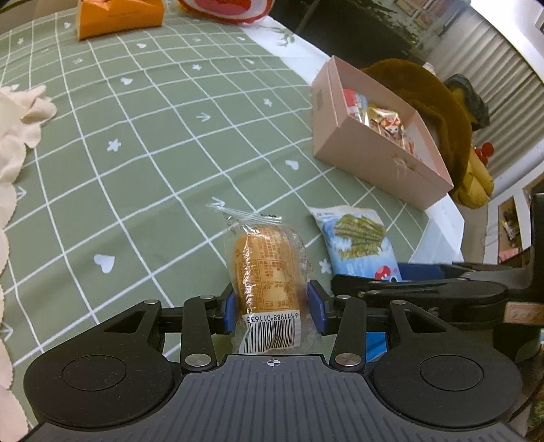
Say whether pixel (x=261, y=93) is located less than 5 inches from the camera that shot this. Nope
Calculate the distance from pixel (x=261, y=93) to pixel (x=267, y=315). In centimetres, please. ~29.5 centimetres
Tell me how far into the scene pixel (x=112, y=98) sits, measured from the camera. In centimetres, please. ~21.1 centimetres
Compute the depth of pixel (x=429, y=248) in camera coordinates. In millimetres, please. ~309 millimetres
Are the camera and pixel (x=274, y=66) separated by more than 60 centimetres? Nope
